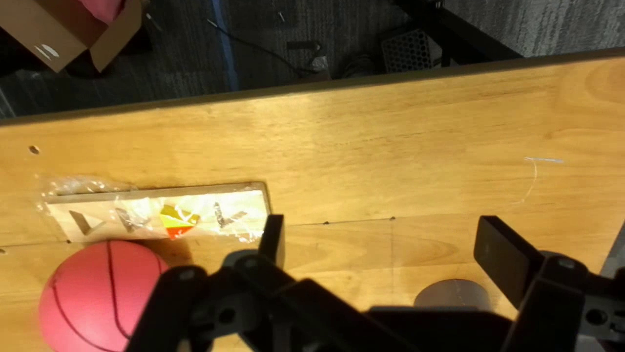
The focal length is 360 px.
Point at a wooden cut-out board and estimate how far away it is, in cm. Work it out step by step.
Pixel: (155, 205)
Edges: (57, 222), (269, 208)
Apparent size = sqrt((269 - 57)^2 + (222 - 208)^2) = 212 px
True size: about 21.9 cm
Distance from the camera = focal length * true size / apparent size = 360 * 21.9 / 212 = 37.2 cm
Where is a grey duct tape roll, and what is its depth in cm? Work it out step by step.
Pixel: (451, 292)
Edges: (420, 291), (489, 296)
Apparent size = sqrt((489 - 420)^2 + (296 - 291)^2) = 69 px
True size: about 7.8 cm
Distance from the camera = focal length * true size / apparent size = 360 * 7.8 / 69 = 40.7 cm
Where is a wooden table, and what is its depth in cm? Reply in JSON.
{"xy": [365, 137], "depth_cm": 31.5}
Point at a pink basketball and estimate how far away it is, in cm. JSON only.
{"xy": [94, 295], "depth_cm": 31.7}
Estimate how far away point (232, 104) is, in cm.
30.2
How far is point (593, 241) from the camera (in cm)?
37.7
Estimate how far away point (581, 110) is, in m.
0.29
